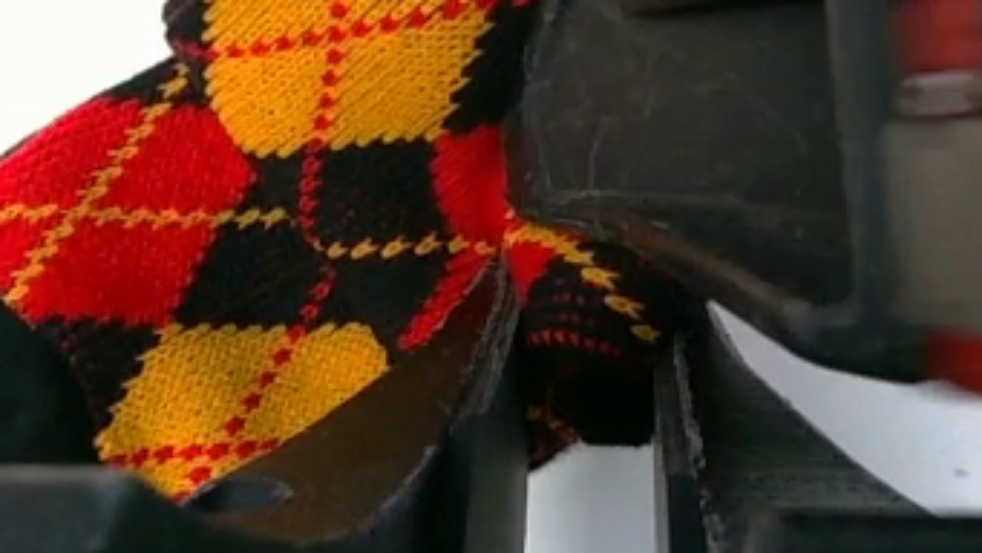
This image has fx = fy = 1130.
With respect to the gripper, is the red-orange argyle sock located on the left or on the right? Answer: left
